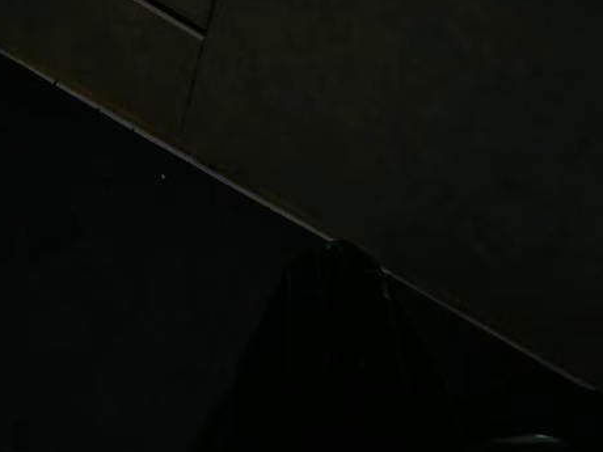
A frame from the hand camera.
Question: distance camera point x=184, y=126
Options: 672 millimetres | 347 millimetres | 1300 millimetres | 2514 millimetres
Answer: 672 millimetres

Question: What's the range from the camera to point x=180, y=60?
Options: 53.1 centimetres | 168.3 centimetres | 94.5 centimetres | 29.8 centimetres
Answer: 53.1 centimetres

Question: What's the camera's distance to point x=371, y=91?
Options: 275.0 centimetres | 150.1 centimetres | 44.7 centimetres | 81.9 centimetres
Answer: 44.7 centimetres

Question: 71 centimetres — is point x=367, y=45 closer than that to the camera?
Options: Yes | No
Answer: Yes

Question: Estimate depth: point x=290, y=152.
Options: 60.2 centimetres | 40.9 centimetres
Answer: 60.2 centimetres

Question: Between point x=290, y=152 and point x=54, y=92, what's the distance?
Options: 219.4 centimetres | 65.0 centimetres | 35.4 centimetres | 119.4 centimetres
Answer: 35.4 centimetres

